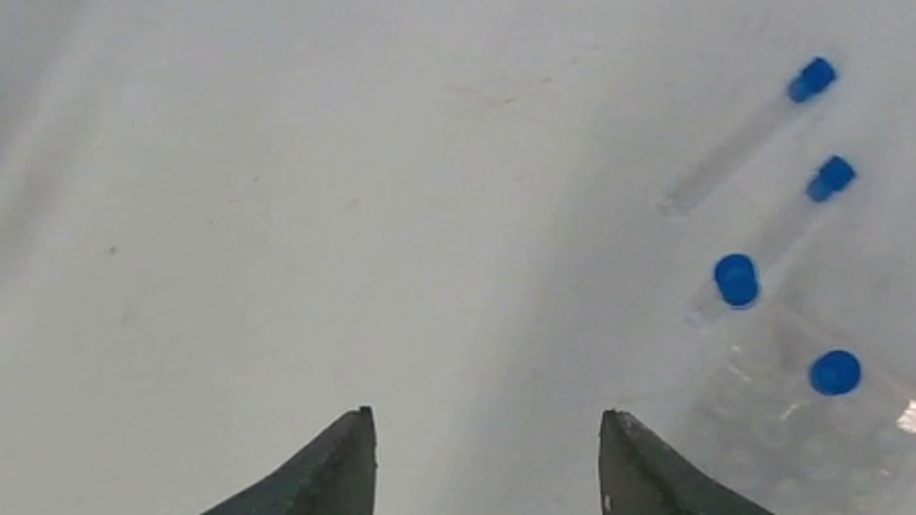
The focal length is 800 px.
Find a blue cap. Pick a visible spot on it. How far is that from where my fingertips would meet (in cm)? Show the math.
Where the fingertips would meet: pixel (486, 426), depth ≈ 14.9 cm
Blue cap: pixel (818, 74), depth ≈ 32.0 cm
Ahead = object depth − fingertip depth = 32.0 − 14.9 = 17.1 cm
Right of the fingertips ≈ 13.2 cm
Down from the fingertips ≈ -12.1 cm
Straight-line distance = √(ahead² + right² + down²) = √(17.1² + 13.2² + (-12.1)²) = 24.8 cm
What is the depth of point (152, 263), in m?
0.399
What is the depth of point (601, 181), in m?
0.344
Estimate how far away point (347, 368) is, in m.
0.361
